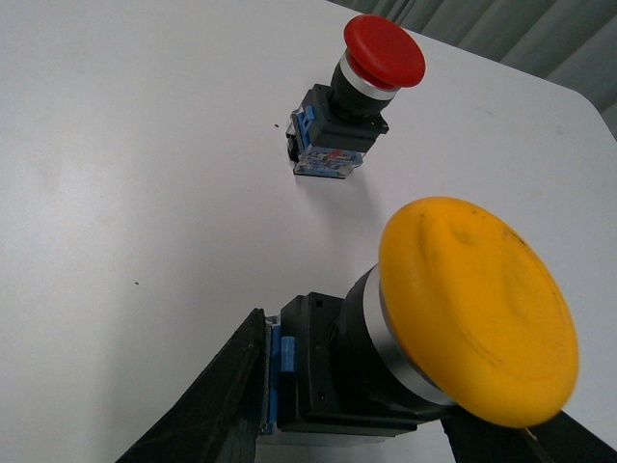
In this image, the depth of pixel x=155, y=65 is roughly 7.6 inches.
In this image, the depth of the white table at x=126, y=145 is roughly 6.6 inches.
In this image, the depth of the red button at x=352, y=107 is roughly 6.5 inches.
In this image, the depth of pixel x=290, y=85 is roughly 9.0 inches.
